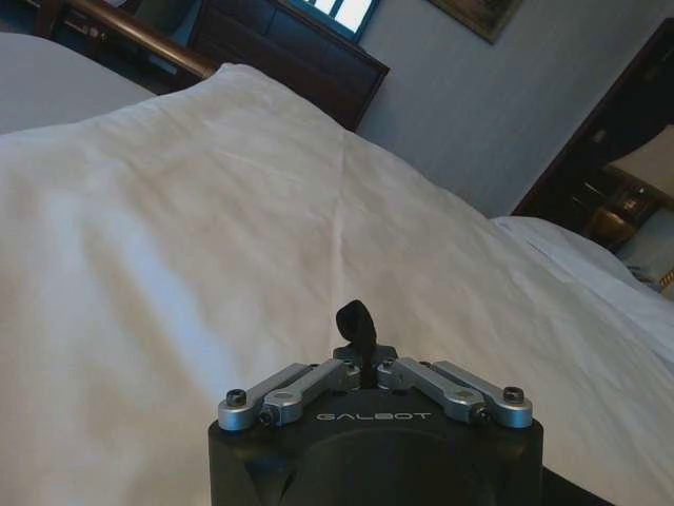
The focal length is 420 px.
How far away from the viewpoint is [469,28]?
113.53 inches

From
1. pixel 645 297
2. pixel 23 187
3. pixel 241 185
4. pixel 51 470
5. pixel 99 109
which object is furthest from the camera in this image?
pixel 645 297

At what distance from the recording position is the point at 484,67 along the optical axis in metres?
2.996

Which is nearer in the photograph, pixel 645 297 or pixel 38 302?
pixel 38 302

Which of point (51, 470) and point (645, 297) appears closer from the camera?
point (51, 470)

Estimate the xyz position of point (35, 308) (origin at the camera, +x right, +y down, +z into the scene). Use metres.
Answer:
(-0.149, 0.024, 0.201)

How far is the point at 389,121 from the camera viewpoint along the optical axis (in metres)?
3.144

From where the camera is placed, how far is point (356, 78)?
101.01 inches

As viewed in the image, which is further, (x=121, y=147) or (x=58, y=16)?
(x=58, y=16)

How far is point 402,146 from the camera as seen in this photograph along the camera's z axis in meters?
3.225

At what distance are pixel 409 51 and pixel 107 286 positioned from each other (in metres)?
3.148

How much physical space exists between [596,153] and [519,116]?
0.635m

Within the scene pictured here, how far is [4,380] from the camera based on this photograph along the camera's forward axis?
16.6cm

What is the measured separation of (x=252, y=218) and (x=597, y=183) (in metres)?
3.497

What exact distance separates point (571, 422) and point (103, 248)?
43.5 centimetres

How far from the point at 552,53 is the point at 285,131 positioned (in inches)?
118.60

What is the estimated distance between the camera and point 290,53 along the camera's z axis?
249.0 centimetres

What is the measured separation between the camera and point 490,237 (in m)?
0.970

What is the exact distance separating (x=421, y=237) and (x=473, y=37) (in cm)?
284.4

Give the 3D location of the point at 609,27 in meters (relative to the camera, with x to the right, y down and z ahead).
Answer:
(1.900, -1.627, 2.908)

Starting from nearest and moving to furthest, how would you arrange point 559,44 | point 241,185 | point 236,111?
point 241,185 < point 236,111 < point 559,44

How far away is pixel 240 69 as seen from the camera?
1.185m

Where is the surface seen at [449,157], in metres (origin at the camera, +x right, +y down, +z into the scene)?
(0.866, -0.798, 3.278)
